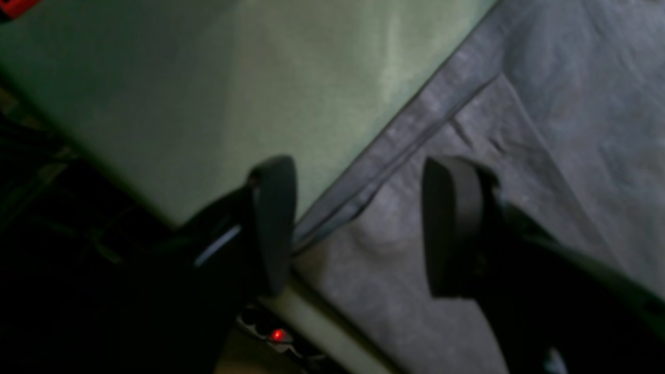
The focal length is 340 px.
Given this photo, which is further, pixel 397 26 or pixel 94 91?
pixel 397 26

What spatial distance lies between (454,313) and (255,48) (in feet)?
0.570

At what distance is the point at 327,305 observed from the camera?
16.7 centimetres

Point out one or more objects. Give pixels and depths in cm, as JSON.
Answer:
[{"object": "t-shirt", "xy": [578, 127], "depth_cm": 20.4}]

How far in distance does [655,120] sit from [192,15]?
302mm

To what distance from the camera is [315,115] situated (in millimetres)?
175

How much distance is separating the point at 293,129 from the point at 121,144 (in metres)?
0.076

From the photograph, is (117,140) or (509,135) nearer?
(117,140)

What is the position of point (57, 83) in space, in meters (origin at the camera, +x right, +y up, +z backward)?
(-0.119, 0.045, -0.157)

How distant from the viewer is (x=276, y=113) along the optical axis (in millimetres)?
172

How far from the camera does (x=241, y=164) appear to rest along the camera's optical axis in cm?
16.6

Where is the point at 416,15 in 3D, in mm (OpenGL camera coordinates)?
(49, 98, -191)

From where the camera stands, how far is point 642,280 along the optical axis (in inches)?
8.06

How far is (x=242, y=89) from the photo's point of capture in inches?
6.70

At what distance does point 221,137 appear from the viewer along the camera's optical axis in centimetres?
16.6

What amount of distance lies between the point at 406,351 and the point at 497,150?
0.411 ft

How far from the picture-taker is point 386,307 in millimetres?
170

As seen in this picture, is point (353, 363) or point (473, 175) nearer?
point (473, 175)
